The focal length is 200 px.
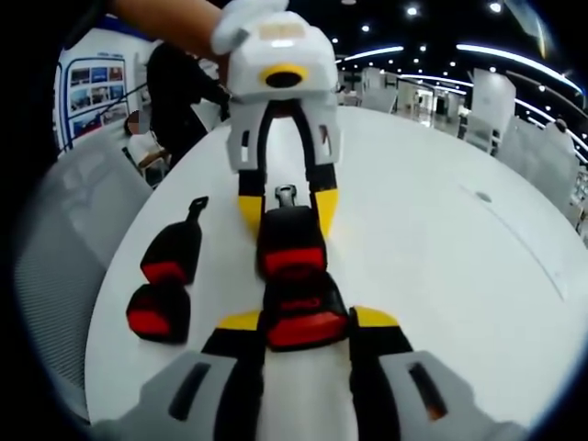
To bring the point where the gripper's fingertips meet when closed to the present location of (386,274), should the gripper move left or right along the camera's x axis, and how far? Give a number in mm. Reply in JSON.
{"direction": "right", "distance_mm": 68}

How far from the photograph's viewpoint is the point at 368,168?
1.052ft

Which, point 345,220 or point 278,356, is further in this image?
point 345,220

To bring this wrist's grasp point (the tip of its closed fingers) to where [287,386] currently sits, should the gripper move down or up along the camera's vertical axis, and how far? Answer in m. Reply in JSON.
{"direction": "down", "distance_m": 0.036}

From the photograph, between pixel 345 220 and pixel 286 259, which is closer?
pixel 286 259

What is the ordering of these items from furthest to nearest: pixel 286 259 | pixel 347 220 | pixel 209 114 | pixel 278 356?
1. pixel 209 114
2. pixel 347 220
3. pixel 286 259
4. pixel 278 356

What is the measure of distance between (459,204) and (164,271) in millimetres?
380

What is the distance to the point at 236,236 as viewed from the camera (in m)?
0.197

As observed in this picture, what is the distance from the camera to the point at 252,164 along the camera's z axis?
0.151m

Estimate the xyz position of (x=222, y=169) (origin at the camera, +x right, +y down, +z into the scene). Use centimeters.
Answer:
(-15.6, -11.1, 35.7)

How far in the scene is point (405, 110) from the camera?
4.448 metres

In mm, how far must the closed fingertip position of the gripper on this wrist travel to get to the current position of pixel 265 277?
42

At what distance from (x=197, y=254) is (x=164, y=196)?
0.214 m

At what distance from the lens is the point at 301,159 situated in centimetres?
36.3

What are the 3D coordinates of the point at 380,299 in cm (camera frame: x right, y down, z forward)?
(6.1, 5.7, 13.2)

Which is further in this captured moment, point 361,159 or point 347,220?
point 361,159

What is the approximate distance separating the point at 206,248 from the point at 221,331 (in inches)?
5.00

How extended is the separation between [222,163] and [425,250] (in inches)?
15.94

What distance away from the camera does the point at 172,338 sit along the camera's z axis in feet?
0.315

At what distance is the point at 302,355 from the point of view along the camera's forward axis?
0.104 metres

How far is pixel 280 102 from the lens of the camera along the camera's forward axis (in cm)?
13.8

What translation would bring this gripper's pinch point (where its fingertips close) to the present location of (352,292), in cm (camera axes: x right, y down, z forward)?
(3.6, -1.0, 1.4)

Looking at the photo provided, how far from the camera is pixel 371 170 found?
0.312m

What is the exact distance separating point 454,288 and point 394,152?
0.370 meters

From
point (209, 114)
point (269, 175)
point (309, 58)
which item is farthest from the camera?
point (209, 114)

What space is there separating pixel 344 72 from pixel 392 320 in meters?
6.558

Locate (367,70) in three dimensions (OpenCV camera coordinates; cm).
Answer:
(199.4, -465.4, 420.9)
